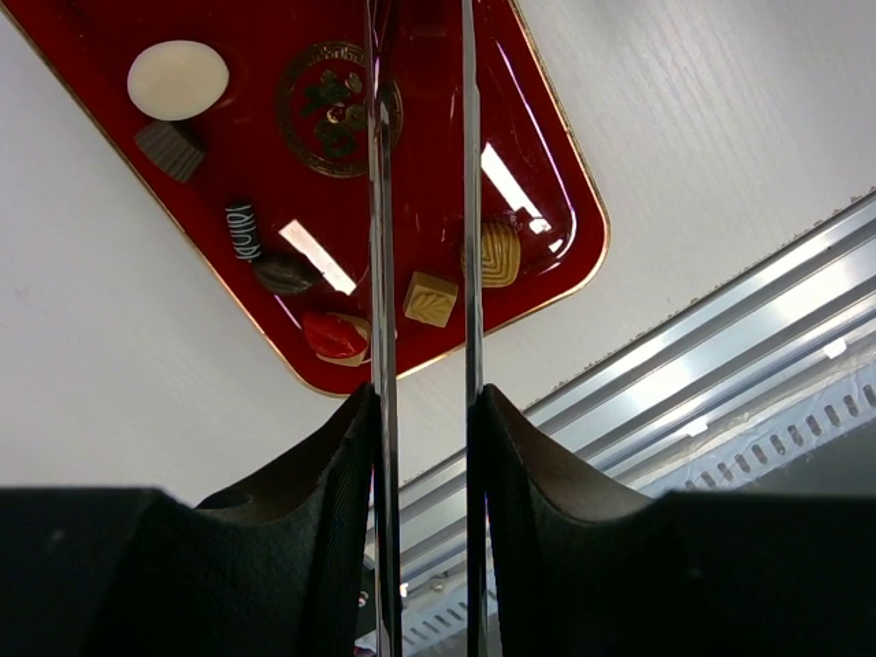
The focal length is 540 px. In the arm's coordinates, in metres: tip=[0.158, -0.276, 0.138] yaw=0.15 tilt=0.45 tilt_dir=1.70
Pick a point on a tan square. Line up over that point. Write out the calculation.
Tan square: at (430, 300)
Going straight down, the gripper lands at: (427, 260)
Gap right in the image ≈ 0.002 m
Gap up in the image ≈ -0.016 m
Image right, in the arm's axes = (cos(yaw), sin(yaw)) = (cos(0.15), sin(0.15)) = (0.989, 0.149)
Image up, in the arm's axes = (-sin(yaw), cos(yaw)) = (-0.149, 0.989)
Move = gap right × image right + gap up × image up = 0.002 × (0.989, 0.149) + (-0.016) × (-0.149, 0.989) = (0.004, -0.016) m
Target = tip + move = (0.158, -0.276) + (0.004, -0.016) = (0.162, -0.292) m
Length of the move = √(0.004² + (-0.016)²) = 0.016 m
Lined up before the move (within 0.02 m)? 0.016 < 0.02, so yes
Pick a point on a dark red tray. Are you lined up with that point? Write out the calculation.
Dark red tray: at (541, 178)
Going straight down, the gripper lands at: (427, 260)
Gap right in the image ≈ 0.053 m
Gap up in the image ≈ 0.040 m
Image right, in the arm's axes = (cos(yaw), sin(yaw)) = (cos(0.15), sin(0.15)) = (0.989, 0.149)
Image up, in the arm's axes = (-sin(yaw), cos(yaw)) = (-0.149, 0.989)
Move = gap right × image right + gap up × image up = 0.053 × (0.989, 0.149) + 0.040 × (-0.149, 0.989) = (0.046, 0.047) m
Target = tip + move = (0.158, -0.276) + (0.046, 0.047) = (0.204, -0.229) m
Length of the move = √(0.046² + 0.047²) = 0.066 m
Lined up (within 0.02 m)? 0.066 ≥ 0.02, so no
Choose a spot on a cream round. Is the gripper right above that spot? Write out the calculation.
Cream round: at (178, 77)
Going straight down, the gripper lands at: (427, 260)
Gap right in the image ≈ -0.099 m
Gap up in the image ≈ 0.082 m
Image right, in the arm's axes = (cos(yaw), sin(yaw)) = (cos(0.15), sin(0.15)) = (0.989, 0.149)
Image up, in the arm's axes = (-sin(yaw), cos(yaw)) = (-0.149, 0.989)
Move = gap right × image right + gap up × image up = -0.099 × (0.989, 0.149) + 0.082 × (-0.149, 0.989) = (-0.110, 0.066) m
Target = tip + move = (0.158, -0.276) + (-0.110, 0.066) = (0.048, -0.210) m
Length of the move = √((-0.110)² + 0.066²) = 0.128 m
Lined up (within 0.02 m)? 0.128 ≥ 0.02, so no
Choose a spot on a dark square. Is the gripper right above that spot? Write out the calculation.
Dark square: at (170, 147)
Going straight down, the gripper lands at: (427, 260)
Gap right in the image ≈ -0.108 m
Gap up in the image ≈ 0.055 m
Image right, in the arm's axes = (cos(yaw), sin(yaw)) = (cos(0.15), sin(0.15)) = (0.989, 0.149)
Image up, in the arm's axes = (-sin(yaw), cos(yaw)) = (-0.149, 0.989)
Move = gap right × image right + gap up × image up = -0.108 × (0.989, 0.149) + 0.055 × (-0.149, 0.989) = (-0.115, 0.038) m
Target = tip + move = (0.158, -0.276) + (-0.115, 0.038) = (0.043, -0.238) m
Length of the move = √((-0.115)² + 0.038²) = 0.121 m
Lined up (within 0.02 m)? 0.121 ≥ 0.02, so no
